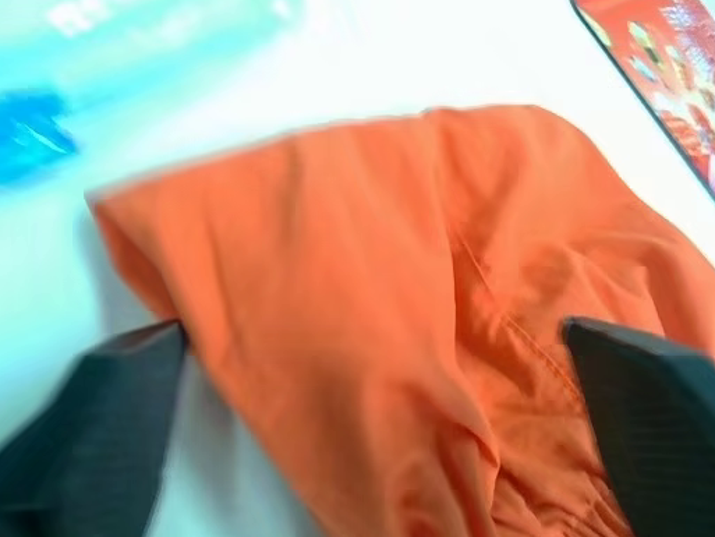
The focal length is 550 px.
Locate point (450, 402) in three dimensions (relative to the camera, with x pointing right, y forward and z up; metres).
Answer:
(0.019, 0.113, -0.027)

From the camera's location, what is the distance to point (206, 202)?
0.11 meters

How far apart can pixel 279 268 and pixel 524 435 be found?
7.3 cm

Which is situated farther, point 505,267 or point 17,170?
point 505,267

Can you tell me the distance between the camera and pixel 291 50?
0.18 m

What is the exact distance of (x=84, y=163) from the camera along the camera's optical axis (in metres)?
0.12

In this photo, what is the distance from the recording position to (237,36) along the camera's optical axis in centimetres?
17.0

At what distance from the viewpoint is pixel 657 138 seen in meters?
0.32

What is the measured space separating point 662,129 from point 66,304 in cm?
33.2

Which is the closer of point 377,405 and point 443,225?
point 377,405

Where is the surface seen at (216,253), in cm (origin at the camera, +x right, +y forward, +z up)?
(-2.7, 10.6, 0.3)

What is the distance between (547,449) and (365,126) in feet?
0.32

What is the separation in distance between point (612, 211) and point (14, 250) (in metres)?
0.19

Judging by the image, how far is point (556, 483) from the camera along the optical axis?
0.417 feet

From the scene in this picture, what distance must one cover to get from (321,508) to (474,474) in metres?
0.03

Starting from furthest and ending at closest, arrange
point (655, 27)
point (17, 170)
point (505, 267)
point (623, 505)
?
point (655, 27) → point (505, 267) → point (17, 170) → point (623, 505)

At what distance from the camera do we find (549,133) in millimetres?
200

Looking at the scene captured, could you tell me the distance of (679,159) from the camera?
0.32 meters

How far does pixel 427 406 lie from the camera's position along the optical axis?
0.359 ft

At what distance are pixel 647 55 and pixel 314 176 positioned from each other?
1.013 ft

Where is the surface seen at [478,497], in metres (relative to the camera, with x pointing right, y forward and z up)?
(0.024, 0.108, -0.045)

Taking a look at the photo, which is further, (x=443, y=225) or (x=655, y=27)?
(x=655, y=27)

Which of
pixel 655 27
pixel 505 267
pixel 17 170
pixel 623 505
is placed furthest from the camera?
pixel 655 27
